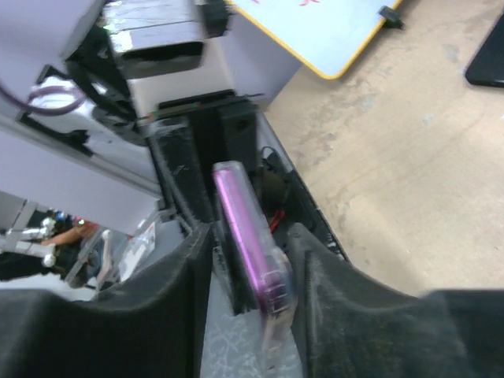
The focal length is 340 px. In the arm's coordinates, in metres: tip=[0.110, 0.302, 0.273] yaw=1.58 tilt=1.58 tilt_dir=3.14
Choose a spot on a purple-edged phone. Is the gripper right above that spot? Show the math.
Purple-edged phone: at (263, 260)
Going straight down, the gripper lands at: (250, 229)
Offset right in the image ≈ 0.016 m
Offset up in the image ≈ -0.024 m
Image right, in the arm's axes = (cos(yaw), sin(yaw)) = (cos(1.58), sin(1.58)) = (-0.009, 1.000)
Image up, in the arm's axes = (-sin(yaw), cos(yaw)) = (-1.000, -0.009)
Move = offset right × image right + offset up × image up = 0.016 × (-0.009, 1.000) + (-0.024) × (-1.000, -0.009) = (0.024, 0.016) m
New position = tip + move = (0.110, 0.302) + (0.024, 0.016) = (0.134, 0.318) m
Length of the move = √(0.024² + 0.016²) = 0.029 m
Lined up (within 0.02 m)? 0.029 ≥ 0.02, so no
